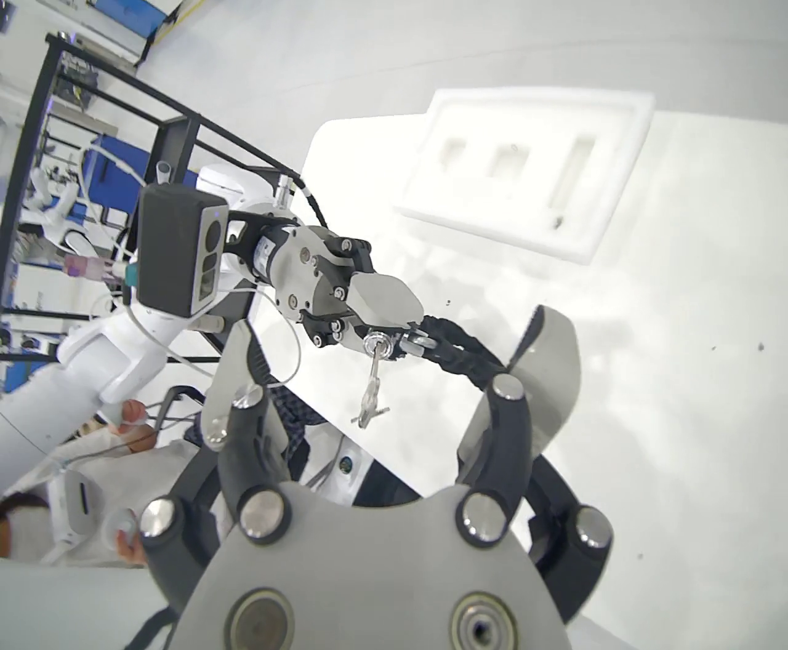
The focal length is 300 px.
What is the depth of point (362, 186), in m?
0.589
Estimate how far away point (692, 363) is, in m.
0.295
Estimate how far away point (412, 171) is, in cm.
48.3
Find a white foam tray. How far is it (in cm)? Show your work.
Location: (529, 168)
Endpoints: (500, 241), (543, 87)
Size in pixels = √((543 - 500)² + (241 - 87)²) = 160 px
True size ≈ 21.6 cm
Depth = focal length · true size / size in pixels = 300 · 21.6 / 160 = 40.5 cm
